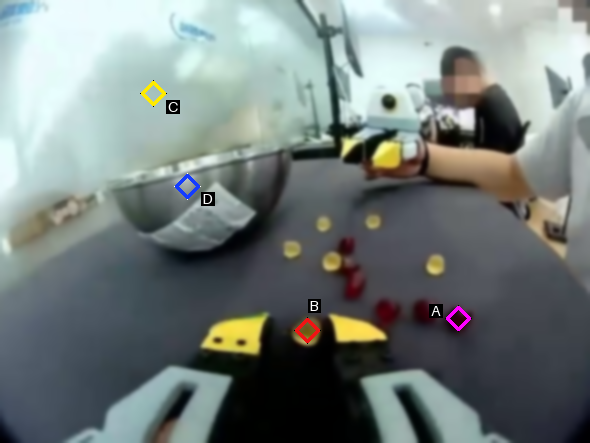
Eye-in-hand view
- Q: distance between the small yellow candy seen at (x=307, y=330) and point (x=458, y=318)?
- 3.5 inches.
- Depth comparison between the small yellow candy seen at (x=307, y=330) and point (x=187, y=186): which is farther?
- Point (x=187, y=186).
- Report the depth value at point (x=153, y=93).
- 19.2 inches.
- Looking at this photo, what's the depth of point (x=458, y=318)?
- 3.9 inches.
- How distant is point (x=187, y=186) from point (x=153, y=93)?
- 22.6 inches.
